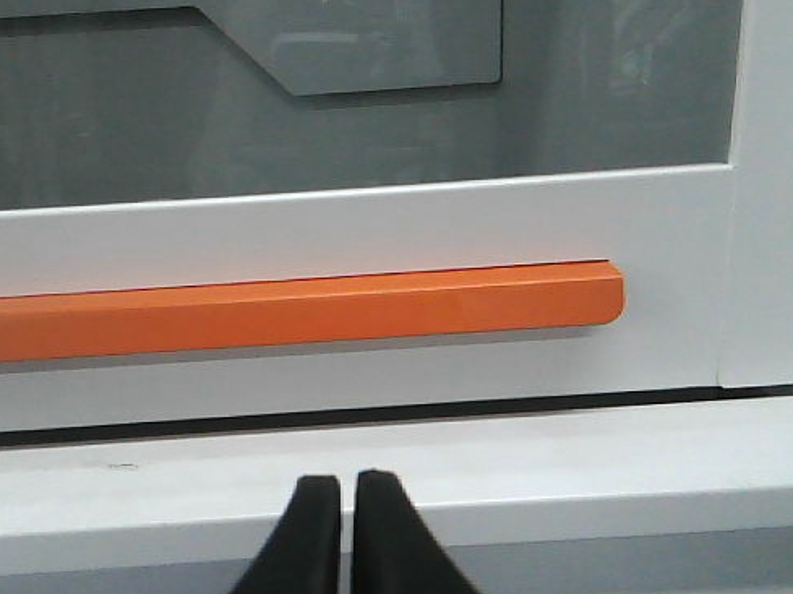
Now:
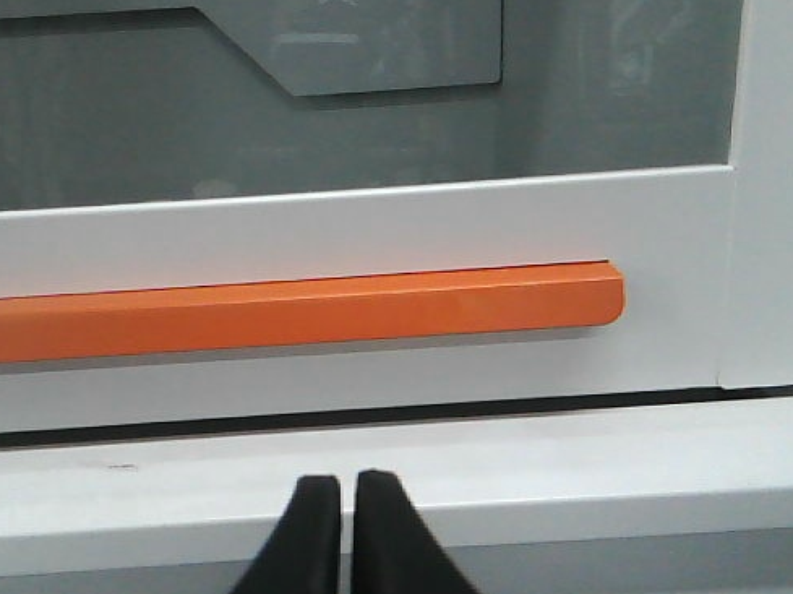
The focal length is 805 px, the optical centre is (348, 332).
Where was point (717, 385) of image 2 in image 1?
[717, 384]
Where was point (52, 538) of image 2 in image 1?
[50, 537]
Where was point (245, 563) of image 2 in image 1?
[245, 562]
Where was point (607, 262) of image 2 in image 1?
[606, 261]
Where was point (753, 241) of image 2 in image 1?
[753, 239]
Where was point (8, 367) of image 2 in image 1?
[7, 366]
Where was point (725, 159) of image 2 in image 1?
[725, 158]
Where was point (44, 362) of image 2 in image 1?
[43, 362]
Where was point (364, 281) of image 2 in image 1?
[362, 280]
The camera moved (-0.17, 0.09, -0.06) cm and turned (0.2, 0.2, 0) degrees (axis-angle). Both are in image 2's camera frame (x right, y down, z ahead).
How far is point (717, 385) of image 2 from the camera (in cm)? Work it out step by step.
Same point in image 1: (717, 384)
Lens distortion: small
Without the rotation = (717, 384) rotated by (-0.2, -0.2, 0) degrees = (714, 387)
Disparity in x = 714 - 717 = -3 px, too small to triangulate
Depth ≈ 38.7 cm
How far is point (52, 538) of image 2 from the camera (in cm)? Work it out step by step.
Same point in image 1: (50, 537)
Lens distortion: small
Without the rotation = (50, 537) rotated by (-0.2, -0.2, 0) degrees = (47, 540)
Disparity in x = 47 - 52 = -5 px, too small to triangulate
Depth ≈ 32.6 cm
